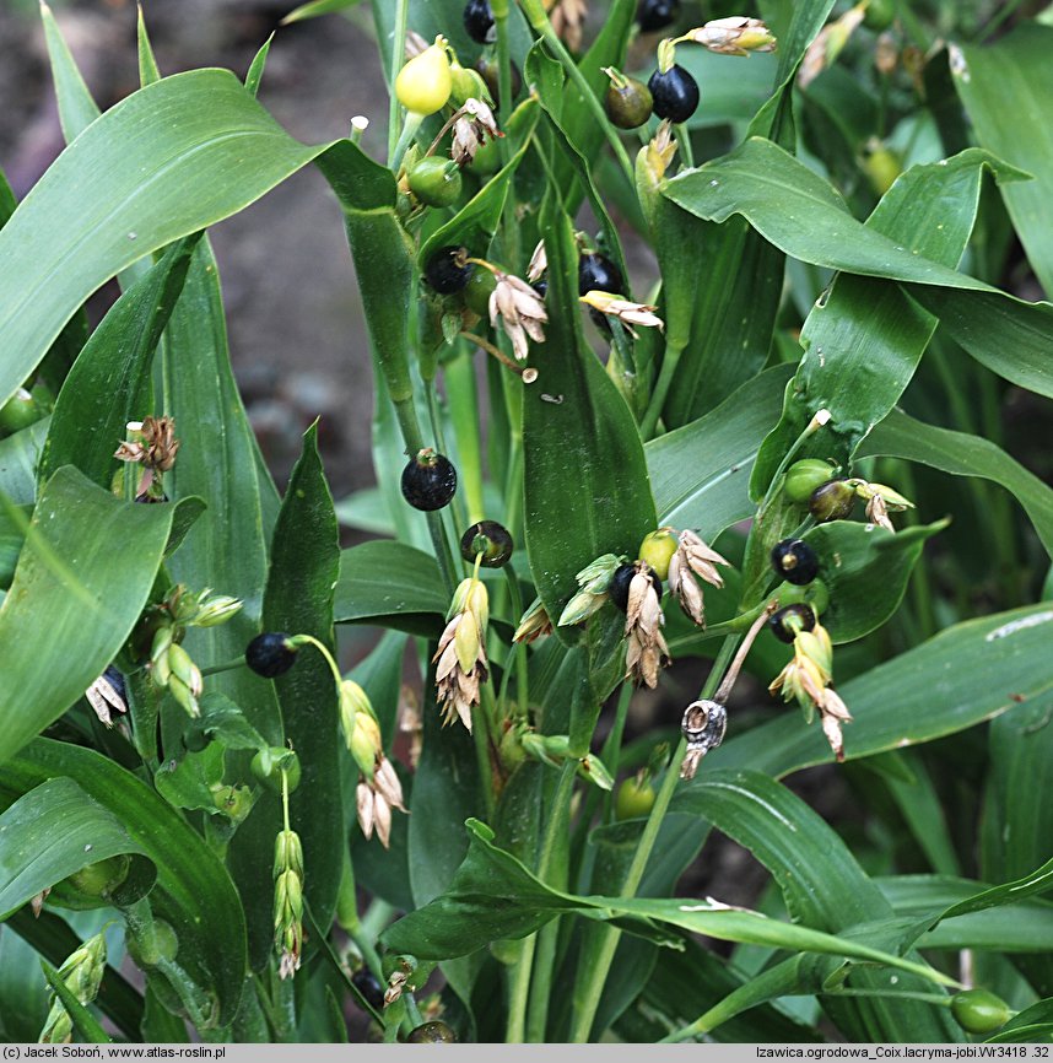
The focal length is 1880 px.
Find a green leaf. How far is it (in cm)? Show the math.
Location: (534, 904)
Endpoints: (397, 923), (946, 982)
Size in pixels = √((946 - 397)² + (982 - 923)²) = 552 px
Real size ≈ 8.3 cm
Depth = focal length · real size / size in pixels = 1880 · 8.3 / 552 = 28.3 cm
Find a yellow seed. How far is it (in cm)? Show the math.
Location: (425, 81)
Endpoints: (412, 112), (441, 38)
Size in pixels = √((441 - 412)² + (112 - 38)²) = 79 px
Real size ≈ 1.1 cm
Depth = focal length · real size / size in pixels = 1880 · 1.1 / 79 = 26.2 cm
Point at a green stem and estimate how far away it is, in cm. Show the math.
Location: (640, 867)
Endpoints: (573, 1040), (732, 635)
Size in pixels = √((732 - 573)² + (1040 - 635)²) = 435 px
Real size ≈ 7.5 cm
Depth = focal length · real size / size in pixels = 1880 · 7.5 / 435 = 32.4 cm
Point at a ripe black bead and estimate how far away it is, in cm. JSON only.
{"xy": [428, 480], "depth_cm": 27.7}
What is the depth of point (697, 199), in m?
0.296
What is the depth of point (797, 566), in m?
0.271
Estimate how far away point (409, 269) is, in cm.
27.3
